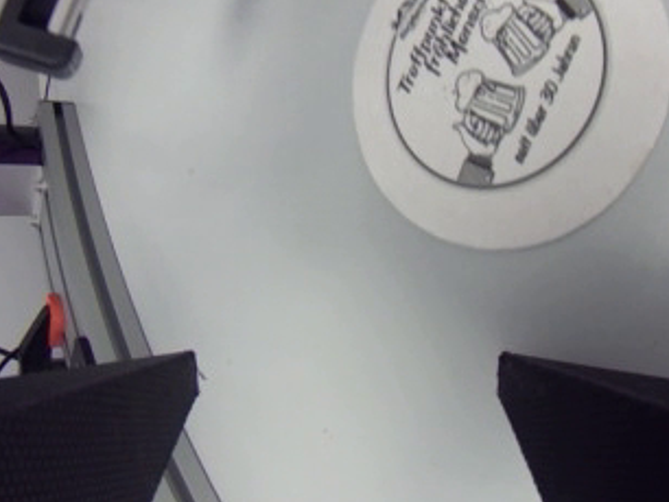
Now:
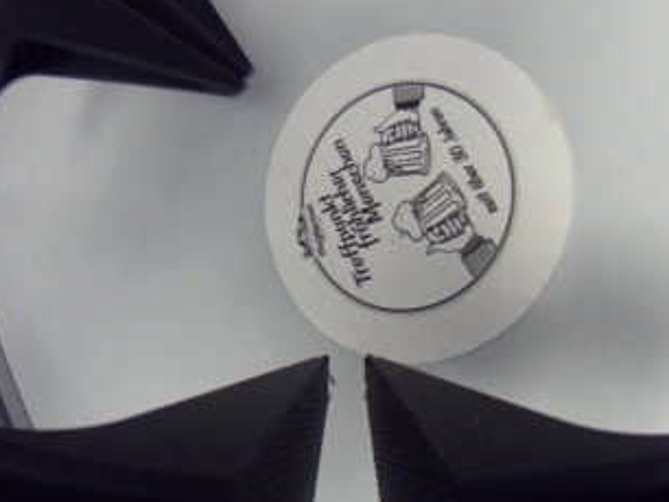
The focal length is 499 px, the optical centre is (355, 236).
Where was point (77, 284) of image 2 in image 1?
[221, 205]
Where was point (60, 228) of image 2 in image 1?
[198, 144]
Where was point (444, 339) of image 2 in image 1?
out of view
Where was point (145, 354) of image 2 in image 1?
[310, 279]
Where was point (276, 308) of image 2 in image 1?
[500, 205]
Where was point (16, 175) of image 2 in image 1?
[144, 99]
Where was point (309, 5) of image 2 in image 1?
out of view
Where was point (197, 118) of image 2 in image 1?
out of view
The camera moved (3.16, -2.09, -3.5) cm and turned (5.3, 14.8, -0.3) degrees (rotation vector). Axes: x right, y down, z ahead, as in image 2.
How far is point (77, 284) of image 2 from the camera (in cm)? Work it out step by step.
Match in image 1: (221, 205)
Lens distortion: too large to triangulate
Depth ≈ 23.7 cm
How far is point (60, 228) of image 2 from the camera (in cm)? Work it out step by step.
Match in image 1: (198, 144)
Lens distortion: too large to triangulate
Depth ≈ 25.1 cm
